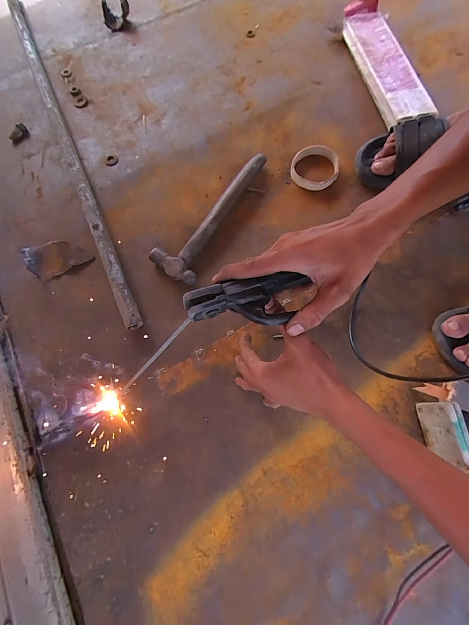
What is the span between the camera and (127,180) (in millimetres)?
526

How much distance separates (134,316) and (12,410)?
22.2 centimetres

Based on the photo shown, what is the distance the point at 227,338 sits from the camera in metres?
0.438

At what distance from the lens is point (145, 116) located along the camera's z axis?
1.838 ft

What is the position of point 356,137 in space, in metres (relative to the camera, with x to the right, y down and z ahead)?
(0.241, -0.348, 0.531)

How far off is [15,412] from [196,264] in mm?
349

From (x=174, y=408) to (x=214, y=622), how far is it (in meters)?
0.240

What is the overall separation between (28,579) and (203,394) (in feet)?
0.911

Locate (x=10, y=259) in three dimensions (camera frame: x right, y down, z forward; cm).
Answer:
(-39.8, -9.6, 49.5)

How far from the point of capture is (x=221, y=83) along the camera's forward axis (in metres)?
0.575

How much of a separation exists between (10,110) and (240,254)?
0.614m

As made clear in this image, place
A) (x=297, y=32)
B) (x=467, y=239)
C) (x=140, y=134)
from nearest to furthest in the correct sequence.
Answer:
(x=467, y=239), (x=140, y=134), (x=297, y=32)

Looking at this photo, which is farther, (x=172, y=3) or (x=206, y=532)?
(x=172, y=3)

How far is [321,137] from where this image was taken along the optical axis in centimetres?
52.9

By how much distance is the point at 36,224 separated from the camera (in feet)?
1.664

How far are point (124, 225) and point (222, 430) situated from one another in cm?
38.5

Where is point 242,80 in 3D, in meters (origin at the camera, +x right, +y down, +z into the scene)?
(0.018, -0.501, 0.573)

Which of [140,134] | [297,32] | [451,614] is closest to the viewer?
[451,614]

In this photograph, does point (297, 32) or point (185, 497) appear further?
point (297, 32)

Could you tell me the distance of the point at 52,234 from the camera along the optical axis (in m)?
0.498

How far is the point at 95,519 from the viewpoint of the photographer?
38.2cm

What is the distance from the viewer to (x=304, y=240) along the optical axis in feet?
0.846

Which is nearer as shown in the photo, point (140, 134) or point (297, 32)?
point (140, 134)
